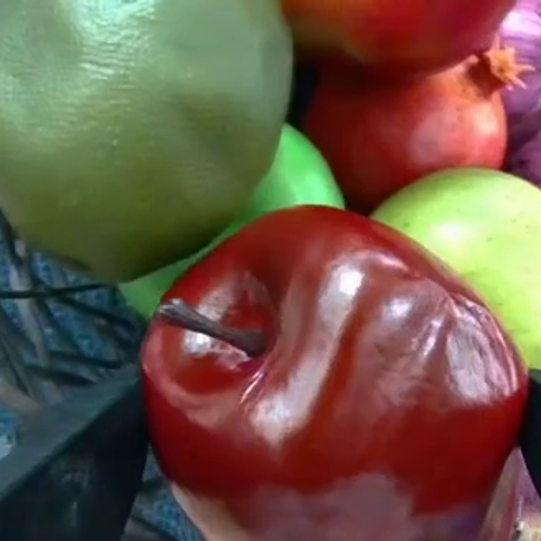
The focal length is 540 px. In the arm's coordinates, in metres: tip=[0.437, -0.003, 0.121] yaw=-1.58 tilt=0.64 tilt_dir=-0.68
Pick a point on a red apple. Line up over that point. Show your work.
Red apple: pixel (334, 396)
Where the gripper would land: (344, 394)
Gap right in the image ~ -0.015 m
Gap up in the image ~ 0.001 m
Image right, in the arm's axes = (cos(yaw), sin(yaw)) = (cos(-1.58), sin(-1.58)) = (-0.009, -1.000)
Image up, in the arm's axes = (-sin(yaw), cos(yaw)) = (1.000, -0.009)
Move = gap right * image right + gap up * image up = -0.015 * (-0.009, -1.000) + 0.001 * (1.000, -0.009) = (0.001, 0.015) m
Target = tip + move = (0.437, -0.003) + (0.001, 0.015) = (0.438, 0.012) m
Length of the move = sqrt(0.001**2 + 0.015**2) = 0.015 m
Lined up before moving (within 0.02 m)? 0.015 < 0.02, so yes
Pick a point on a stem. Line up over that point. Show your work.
Stem: pixel (206, 325)
Where the gripper would land: (344, 394)
Gap right in the image ~ -0.030 m
Gap up in the image ~ 0.013 m
Image right, in the arm's axes = (cos(yaw), sin(yaw)) = (cos(-1.58), sin(-1.58)) = (-0.009, -1.000)
Image up, in the arm's axes = (-sin(yaw), cos(yaw)) = (1.000, -0.009)
Move = gap right * image right + gap up * image up = -0.030 * (-0.009, -1.000) + 0.013 * (1.000, -0.009) = (0.013, 0.030) m
Target = tip + move = (0.437, -0.003) + (0.013, 0.030) = (0.450, 0.027) m
Length of the move = sqrt(0.013**2 + 0.030**2) = 0.033 m
Lined up before moving (within 0.02 m)? 0.033 >= 0.02, so no
